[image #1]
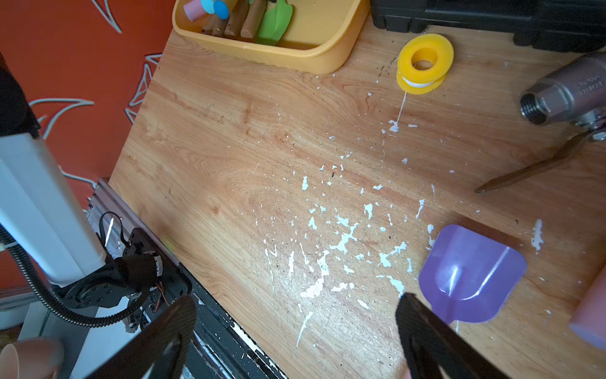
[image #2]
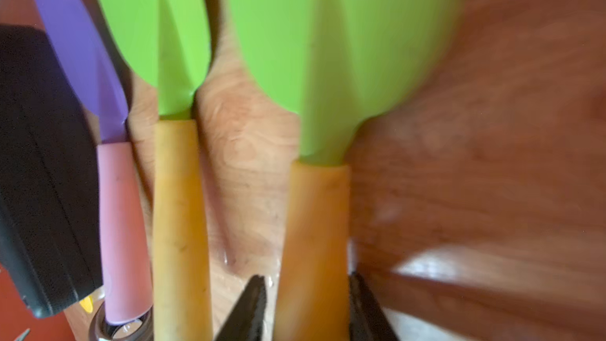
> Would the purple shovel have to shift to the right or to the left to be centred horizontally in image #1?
left
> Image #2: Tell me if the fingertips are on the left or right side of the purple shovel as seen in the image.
right
